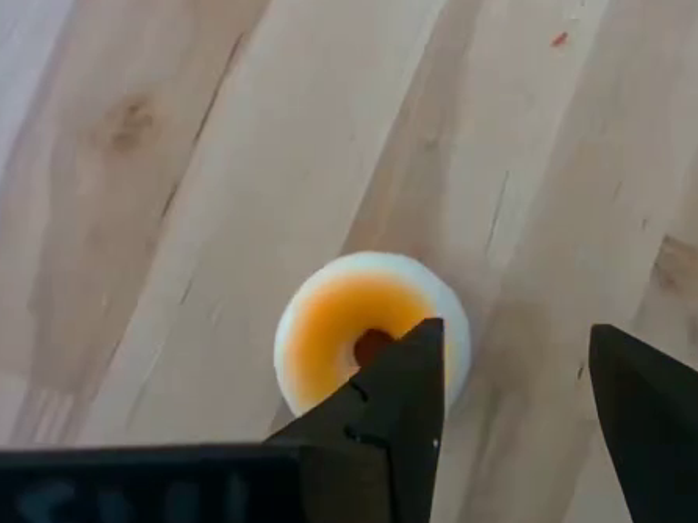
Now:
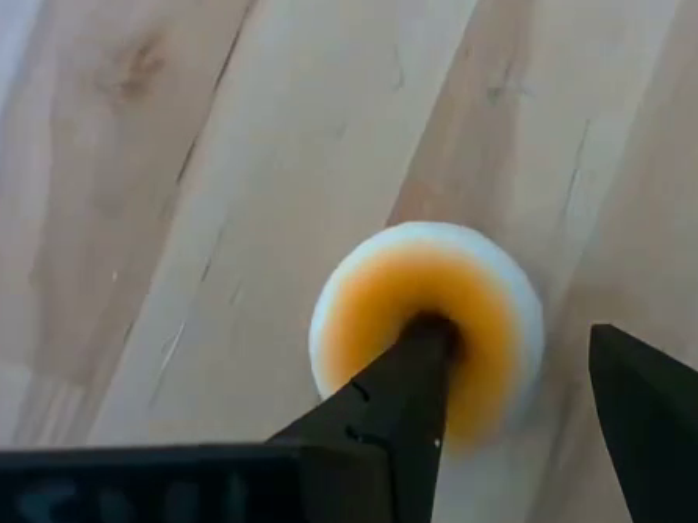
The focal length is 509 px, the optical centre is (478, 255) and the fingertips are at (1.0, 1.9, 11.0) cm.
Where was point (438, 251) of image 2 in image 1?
[386, 276]
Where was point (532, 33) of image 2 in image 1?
[461, 98]
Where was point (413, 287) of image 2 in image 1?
[364, 307]
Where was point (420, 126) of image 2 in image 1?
[367, 173]
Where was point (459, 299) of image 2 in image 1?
[402, 318]
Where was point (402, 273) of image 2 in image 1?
[356, 295]
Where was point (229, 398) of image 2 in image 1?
[204, 406]
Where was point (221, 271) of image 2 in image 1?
[197, 298]
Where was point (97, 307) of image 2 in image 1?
[88, 327]
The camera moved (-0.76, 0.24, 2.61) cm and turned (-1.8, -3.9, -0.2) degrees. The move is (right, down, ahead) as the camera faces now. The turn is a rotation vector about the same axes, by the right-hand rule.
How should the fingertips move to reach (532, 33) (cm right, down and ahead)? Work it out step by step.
Match in image 1: (461, 98)
Lens distortion: small
With the camera's turn undone = (461, 98) rotated by (1.8, 3.9, 0.2) degrees = (496, 80)
Parallax in y = 80 - 33 = 47 px
Pixels from centre = 80 - 255 = -175 px
Depth = (focal length × move down - pixels from centre × move ahead) / parallax = (509 × 0.24 - (-175) × 2.61) / 47 = (122.16 - (-456.75)) / 47 = 578.91 / 47 = 12.3 cm
Right of the camera = (x - centre x) × depth / focal length = (532 - 478) × 12.3 / 509 = 1.3 cm
Down from the camera = (y - centre y) × depth / focal length = (33 - 255) × 12.3 / 509 = -5.4 cm
Offset = (right, down, depth) - fingertips = (1.3, -5.4, 12.3) - (1.0, 1.9, 11.0) = (0.3, -7.3, 1.3) cm
Between the fingers? no
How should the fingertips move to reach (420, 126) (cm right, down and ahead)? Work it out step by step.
Match in image 1: (367, 173)
Lens distortion: small
With the camera's turn undone = (367, 173) rotated by (1.8, 3.9, 0.2) degrees = (403, 157)
Parallax in y = 157 - 126 = 31 px
Pixels from centre = 157 - 255 = -98 px
Depth = (focal length × move down - pixels from centre × move ahead) / parallax = (509 × 0.24 - (-98) × 2.61) / 31 = (122.16 - (-255.78)) / 31 = 377.94 / 31 = 12.2 cm
Right of the camera = (x - centre x) × depth / focal length = (420 - 478) × 12.2 / 509 = -1.4 cm
Down from the camera = (y - centre y) × depth / focal length = (126 - 255) × 12.2 / 509 = -3.1 cm
Offset = (right, down, depth) - fingertips = (-1.4, -3.1, 12.2) - (1.0, 1.9, 11.0) = (-2.4, -5.0, 1.2) cm
Between the fingers? no
